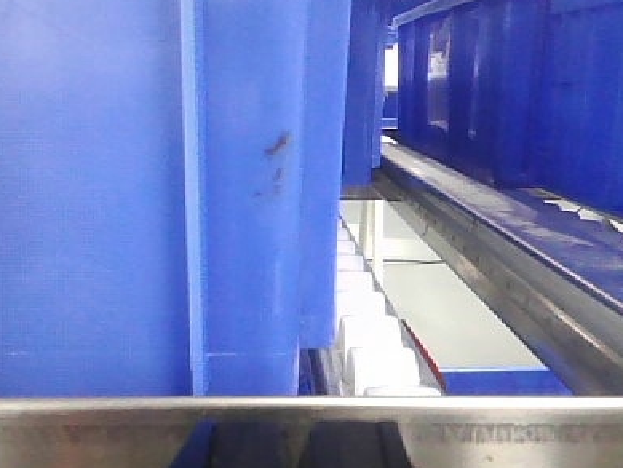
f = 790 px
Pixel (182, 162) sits 7.4 inches from the camera.
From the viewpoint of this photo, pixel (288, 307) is 8.2 inches away.
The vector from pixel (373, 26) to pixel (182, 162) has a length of 16.8 inches.
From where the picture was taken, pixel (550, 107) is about 23.5 inches away.
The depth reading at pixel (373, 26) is 23.1 inches.
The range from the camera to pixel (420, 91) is 35.5 inches.
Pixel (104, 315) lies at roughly 7.9 inches from the camera.
